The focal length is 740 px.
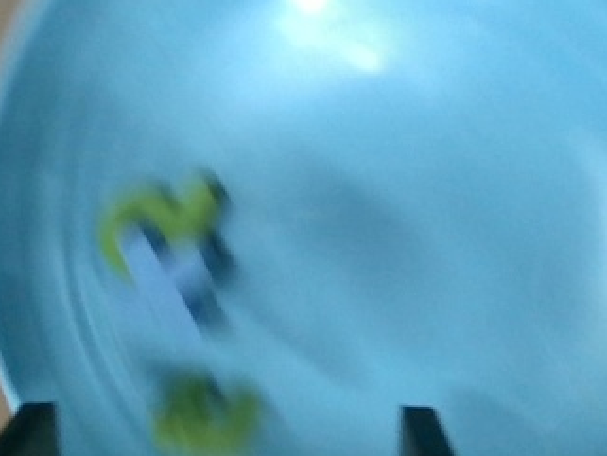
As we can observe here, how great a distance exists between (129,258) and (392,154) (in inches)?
2.72

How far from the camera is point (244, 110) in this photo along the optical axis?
177 millimetres

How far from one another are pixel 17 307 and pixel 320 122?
8.9 cm

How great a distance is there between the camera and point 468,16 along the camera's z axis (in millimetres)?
163

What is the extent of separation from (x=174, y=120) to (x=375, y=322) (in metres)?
0.07

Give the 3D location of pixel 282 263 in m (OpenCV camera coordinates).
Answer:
(-0.005, 0.009, 0.185)

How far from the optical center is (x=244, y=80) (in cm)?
17.5

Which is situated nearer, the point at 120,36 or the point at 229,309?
the point at 120,36

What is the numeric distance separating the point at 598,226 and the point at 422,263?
0.04 meters

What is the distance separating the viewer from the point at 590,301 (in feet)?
0.57

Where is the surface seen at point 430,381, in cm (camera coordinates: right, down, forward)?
(3.1, 3.8, 18.6)

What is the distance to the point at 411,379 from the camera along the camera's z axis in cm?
18.7

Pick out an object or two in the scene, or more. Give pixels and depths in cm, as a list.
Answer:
- blue plate (551, 195): 17.0 cm

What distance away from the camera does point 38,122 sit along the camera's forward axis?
17.2 cm

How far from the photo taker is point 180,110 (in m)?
0.18

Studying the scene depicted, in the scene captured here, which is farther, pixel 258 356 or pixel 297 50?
pixel 258 356

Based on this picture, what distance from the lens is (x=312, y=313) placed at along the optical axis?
0.19 metres
